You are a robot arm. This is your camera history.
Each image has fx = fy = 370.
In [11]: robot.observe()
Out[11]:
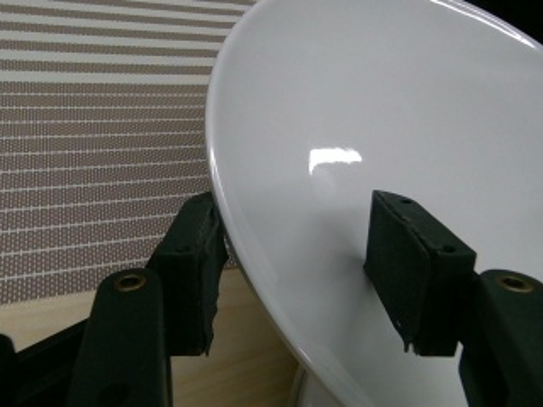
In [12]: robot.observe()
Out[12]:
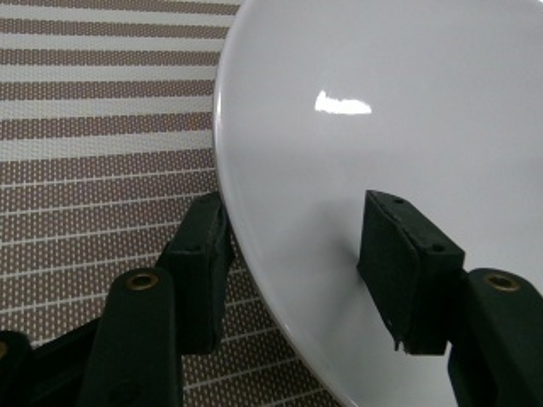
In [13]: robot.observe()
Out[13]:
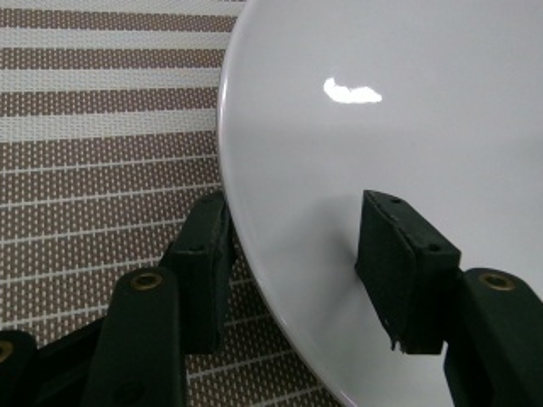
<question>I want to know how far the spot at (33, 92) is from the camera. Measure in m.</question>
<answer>around 0.139m</answer>
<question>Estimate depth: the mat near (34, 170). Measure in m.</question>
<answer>around 0.126m</answer>
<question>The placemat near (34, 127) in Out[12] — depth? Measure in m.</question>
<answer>around 0.162m</answer>
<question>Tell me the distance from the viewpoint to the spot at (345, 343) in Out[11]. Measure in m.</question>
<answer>around 0.087m</answer>
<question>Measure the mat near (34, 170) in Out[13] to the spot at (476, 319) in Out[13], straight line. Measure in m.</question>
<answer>around 0.137m</answer>
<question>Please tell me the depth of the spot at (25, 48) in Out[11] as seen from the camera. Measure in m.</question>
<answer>around 0.255m</answer>
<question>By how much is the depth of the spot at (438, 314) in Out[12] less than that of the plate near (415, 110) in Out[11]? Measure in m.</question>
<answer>0.086m</answer>
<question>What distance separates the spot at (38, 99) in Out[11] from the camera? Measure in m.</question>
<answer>around 0.232m</answer>
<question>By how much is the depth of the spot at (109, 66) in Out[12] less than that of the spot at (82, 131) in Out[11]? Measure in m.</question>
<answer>0.038m</answer>
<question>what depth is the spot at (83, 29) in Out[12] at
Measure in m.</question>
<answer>around 0.196m</answer>
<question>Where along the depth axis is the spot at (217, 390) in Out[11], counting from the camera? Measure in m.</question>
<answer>around 0.165m</answer>
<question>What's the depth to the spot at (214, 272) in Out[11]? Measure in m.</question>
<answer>around 0.085m</answer>
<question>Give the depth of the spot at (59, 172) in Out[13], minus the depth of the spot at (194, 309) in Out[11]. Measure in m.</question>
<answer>0.054m</answer>
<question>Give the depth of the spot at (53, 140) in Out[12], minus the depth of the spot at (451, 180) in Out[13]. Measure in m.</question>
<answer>0.030m</answer>
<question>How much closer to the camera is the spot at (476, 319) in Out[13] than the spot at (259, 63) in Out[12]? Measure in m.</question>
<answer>0.051m</answer>
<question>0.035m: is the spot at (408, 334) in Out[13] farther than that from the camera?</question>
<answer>yes</answer>
